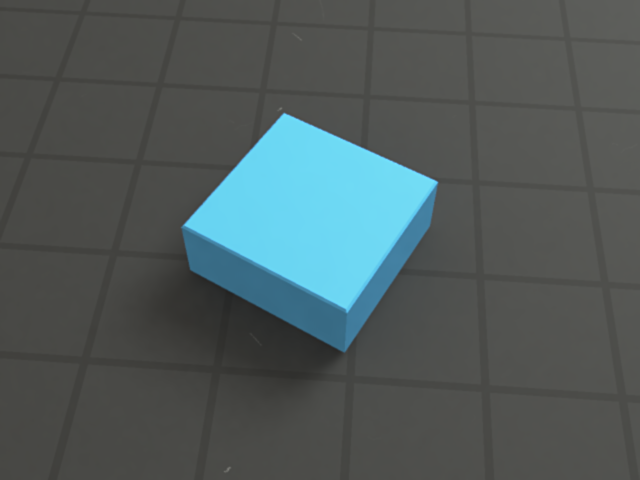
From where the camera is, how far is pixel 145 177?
0.331m

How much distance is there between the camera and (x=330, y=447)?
265mm

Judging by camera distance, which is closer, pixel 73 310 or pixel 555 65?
pixel 73 310

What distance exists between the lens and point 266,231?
282 mm

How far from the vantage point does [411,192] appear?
29.2 centimetres

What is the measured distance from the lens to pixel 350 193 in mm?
292

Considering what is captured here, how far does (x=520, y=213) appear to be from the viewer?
0.322 meters

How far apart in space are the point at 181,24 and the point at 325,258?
167 mm

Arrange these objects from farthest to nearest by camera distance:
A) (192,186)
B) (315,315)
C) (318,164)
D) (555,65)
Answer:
(555,65), (192,186), (318,164), (315,315)

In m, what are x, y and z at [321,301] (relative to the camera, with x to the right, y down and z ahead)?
(0.000, 0.020, 0.267)

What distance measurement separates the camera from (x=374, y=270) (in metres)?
0.273

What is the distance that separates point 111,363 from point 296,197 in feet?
0.276

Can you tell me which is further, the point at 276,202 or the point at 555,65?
the point at 555,65

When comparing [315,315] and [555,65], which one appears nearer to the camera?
[315,315]

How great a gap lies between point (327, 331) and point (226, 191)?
0.060 metres

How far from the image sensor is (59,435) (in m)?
0.267

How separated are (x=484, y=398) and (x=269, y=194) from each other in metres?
0.100

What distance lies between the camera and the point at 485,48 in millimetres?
378

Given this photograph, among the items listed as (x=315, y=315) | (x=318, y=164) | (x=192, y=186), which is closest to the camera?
(x=315, y=315)

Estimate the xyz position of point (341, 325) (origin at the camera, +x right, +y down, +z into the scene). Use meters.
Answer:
(0.007, 0.028, 0.272)

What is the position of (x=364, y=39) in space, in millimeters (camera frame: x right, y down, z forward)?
(20, -91, 381)
